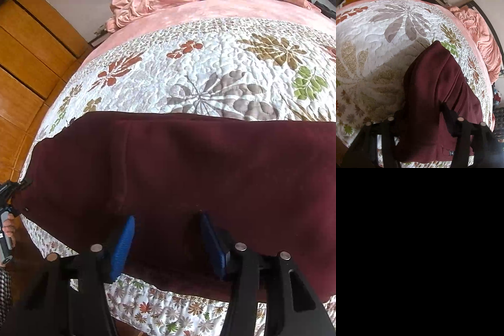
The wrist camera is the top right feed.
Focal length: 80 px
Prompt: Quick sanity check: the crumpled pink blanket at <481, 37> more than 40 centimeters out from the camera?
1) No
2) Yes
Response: 2

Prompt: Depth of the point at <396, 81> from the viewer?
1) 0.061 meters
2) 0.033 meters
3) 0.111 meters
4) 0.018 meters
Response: 3

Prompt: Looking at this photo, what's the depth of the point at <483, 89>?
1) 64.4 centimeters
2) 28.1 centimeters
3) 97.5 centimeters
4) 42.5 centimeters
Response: 4

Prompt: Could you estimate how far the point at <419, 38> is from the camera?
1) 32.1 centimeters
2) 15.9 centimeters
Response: 2

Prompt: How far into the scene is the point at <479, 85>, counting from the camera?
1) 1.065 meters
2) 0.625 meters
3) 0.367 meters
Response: 3

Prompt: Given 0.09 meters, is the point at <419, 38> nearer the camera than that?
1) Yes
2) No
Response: 2

